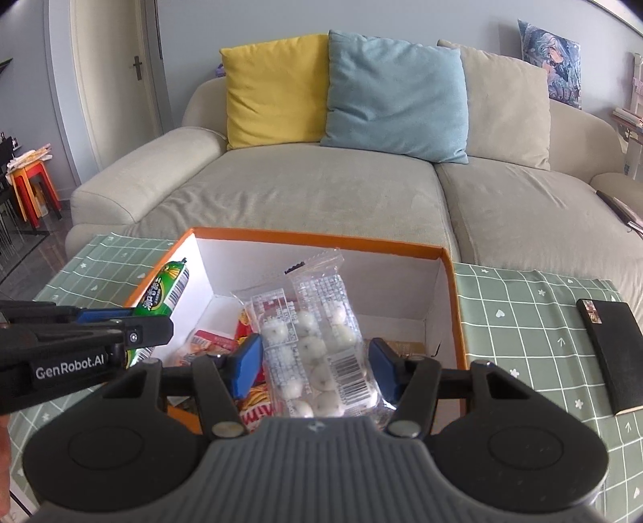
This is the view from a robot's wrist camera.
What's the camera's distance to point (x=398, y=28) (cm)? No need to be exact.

about 89 cm

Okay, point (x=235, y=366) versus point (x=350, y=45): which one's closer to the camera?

point (x=235, y=366)

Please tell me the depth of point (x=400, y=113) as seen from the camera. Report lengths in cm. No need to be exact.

about 76 cm

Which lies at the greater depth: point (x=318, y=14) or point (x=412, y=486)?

point (x=318, y=14)

